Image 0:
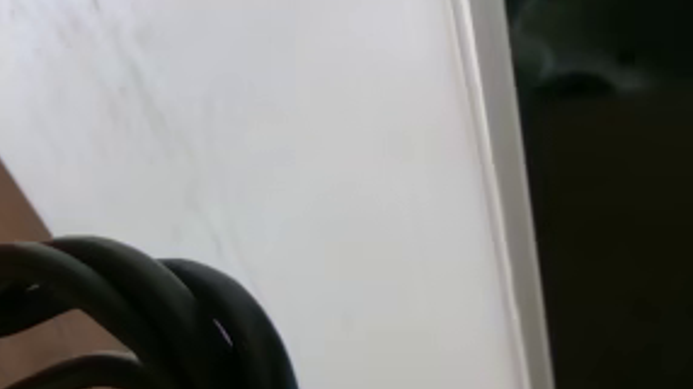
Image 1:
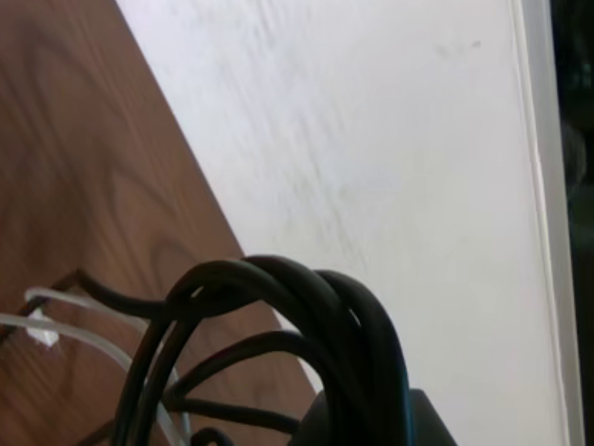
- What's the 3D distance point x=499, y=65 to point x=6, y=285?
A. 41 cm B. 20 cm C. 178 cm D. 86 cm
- A
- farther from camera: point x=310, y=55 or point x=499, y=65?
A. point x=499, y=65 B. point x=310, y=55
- B
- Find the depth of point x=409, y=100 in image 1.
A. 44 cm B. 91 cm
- A
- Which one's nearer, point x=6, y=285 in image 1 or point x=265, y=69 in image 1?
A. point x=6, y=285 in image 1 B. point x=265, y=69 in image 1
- A
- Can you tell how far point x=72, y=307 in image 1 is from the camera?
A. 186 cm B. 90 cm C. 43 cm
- C
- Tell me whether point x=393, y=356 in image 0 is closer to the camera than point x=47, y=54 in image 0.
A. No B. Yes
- A
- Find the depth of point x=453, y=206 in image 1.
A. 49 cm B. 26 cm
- A
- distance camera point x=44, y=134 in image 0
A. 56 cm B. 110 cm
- A
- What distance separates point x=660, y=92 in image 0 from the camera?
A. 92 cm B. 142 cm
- B
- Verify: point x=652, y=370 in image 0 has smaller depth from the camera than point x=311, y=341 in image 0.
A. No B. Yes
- A
